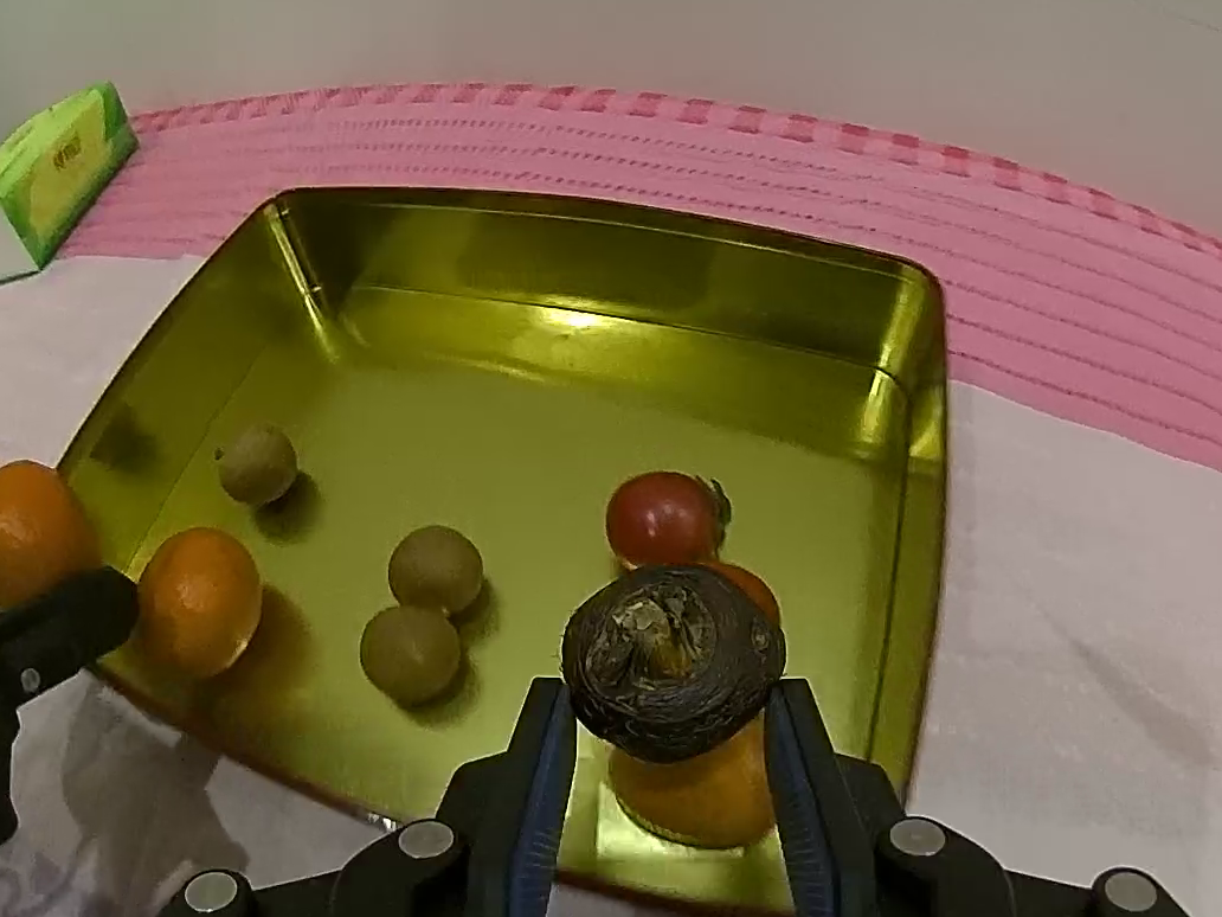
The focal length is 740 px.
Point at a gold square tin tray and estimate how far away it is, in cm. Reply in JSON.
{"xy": [458, 359], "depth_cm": 24.0}
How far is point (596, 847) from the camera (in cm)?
15.9
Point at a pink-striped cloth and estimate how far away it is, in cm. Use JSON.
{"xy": [1097, 310], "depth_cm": 25.4}
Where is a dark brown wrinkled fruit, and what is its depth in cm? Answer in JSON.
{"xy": [669, 659], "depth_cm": 11.2}
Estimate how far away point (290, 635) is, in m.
0.19
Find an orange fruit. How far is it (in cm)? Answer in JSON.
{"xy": [201, 595], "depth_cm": 15.8}
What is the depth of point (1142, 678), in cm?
17.8
